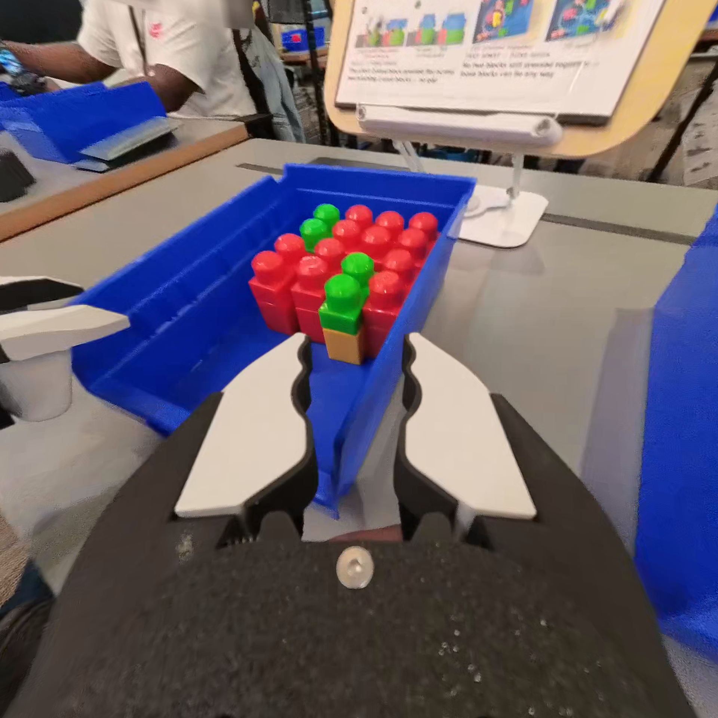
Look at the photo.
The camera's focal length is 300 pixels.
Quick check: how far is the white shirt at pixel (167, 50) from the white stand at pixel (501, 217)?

Looks like 118.3 centimeters.

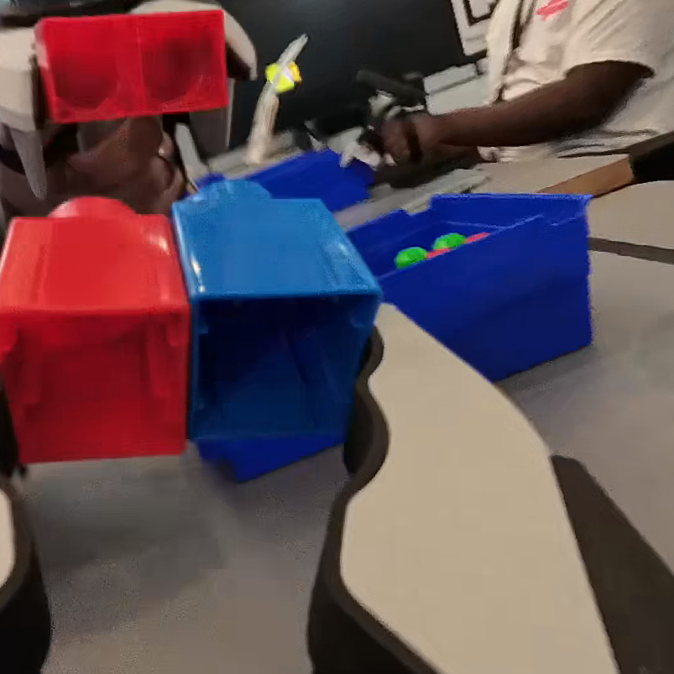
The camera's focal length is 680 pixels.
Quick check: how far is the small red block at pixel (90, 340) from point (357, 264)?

Looks like 4.7 centimeters.

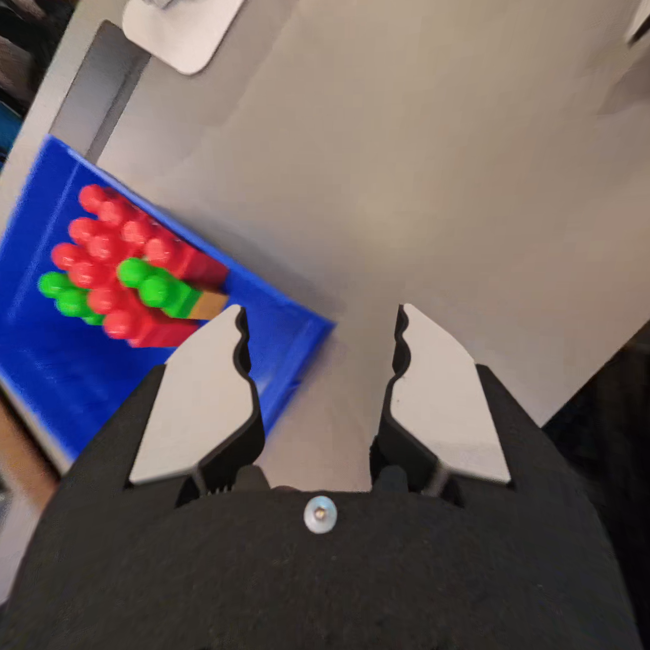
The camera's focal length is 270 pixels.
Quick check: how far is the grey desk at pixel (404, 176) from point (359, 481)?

Looks like 28.3 centimeters.

